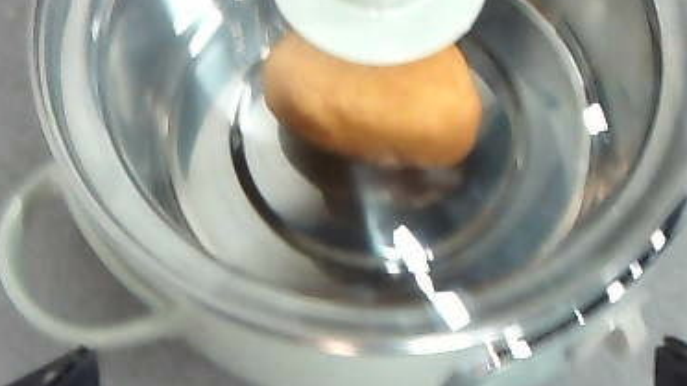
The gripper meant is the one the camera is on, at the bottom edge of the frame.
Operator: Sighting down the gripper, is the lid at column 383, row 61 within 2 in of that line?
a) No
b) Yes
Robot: b) Yes
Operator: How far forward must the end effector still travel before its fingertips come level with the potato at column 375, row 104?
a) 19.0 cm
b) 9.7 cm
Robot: a) 19.0 cm
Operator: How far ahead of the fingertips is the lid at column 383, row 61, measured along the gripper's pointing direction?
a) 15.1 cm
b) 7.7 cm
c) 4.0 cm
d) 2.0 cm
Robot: a) 15.1 cm
